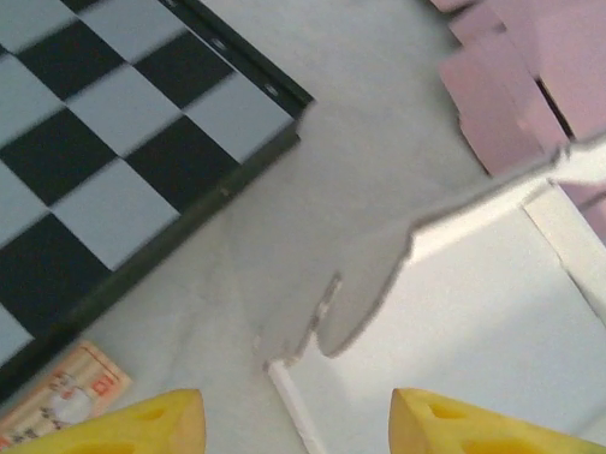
Prompt: Compare the depth of the box at <481, 344> and the small card at <54, 398>; which is closer to the camera?
Response: small card

Prompt: Give me the range from the camera to the spot at pixel <24, 132>. I need it in centimetres. Just the number.
Response: 22

Prompt: Please tell me the depth of the spot at pixel <330, 72> as seen from the camera. I need it in centimetres. Just the number.
Response: 32

Prompt: distance from camera to the spot at pixel <73, 268>, in centimetres? Just the number.
Response: 20

Prompt: Give the depth of the spot at pixel <361, 231> relative to the camera. I need it in centimetres. Just the number.
Response: 28

Prompt: I'd like the distance from the camera to the spot at pixel <551, 447>. I need it in centimetres. Just the number.
Response: 7

Prompt: Where along the depth axis is the spot at pixel <111, 228>, counting from the camera, in centimetres? Just the number.
Response: 21

Prompt: For this image, determine the depth of the spot at pixel <588, 278>. I need it in centimetres. Just the number.
Response: 29

